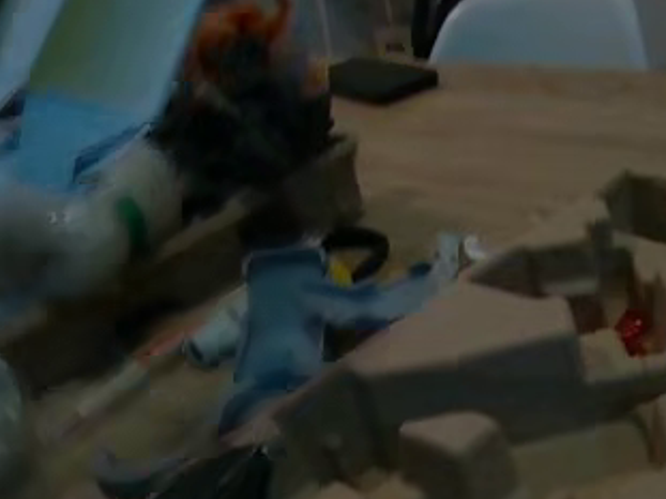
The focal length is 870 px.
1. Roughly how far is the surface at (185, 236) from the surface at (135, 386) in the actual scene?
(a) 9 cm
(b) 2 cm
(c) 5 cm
a
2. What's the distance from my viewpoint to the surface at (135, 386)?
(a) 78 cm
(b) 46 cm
b
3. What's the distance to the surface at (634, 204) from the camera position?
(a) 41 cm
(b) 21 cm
a
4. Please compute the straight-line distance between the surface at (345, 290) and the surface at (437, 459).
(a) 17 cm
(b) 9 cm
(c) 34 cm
a
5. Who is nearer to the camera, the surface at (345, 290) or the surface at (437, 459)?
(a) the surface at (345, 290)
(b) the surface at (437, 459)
b
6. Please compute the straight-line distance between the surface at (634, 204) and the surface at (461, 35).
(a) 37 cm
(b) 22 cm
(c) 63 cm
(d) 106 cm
c
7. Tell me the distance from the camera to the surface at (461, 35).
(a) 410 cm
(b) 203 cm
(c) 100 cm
c
